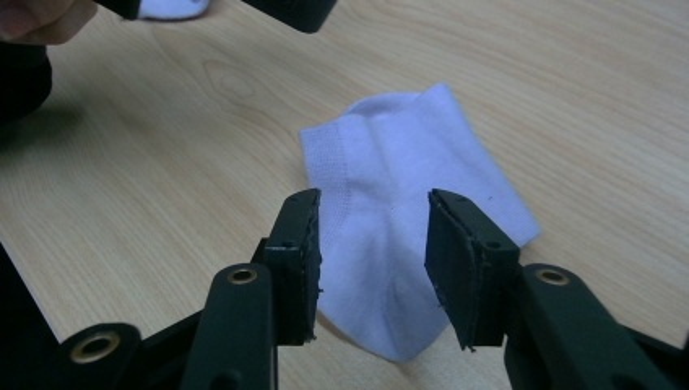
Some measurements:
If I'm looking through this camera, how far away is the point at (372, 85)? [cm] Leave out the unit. 19.7
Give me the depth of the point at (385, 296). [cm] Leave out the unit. 13.3
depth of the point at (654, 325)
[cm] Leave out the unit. 12.7
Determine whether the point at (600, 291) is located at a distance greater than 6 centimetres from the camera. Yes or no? yes
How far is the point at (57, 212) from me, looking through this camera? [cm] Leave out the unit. 16.1
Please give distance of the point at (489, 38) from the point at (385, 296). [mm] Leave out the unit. 174
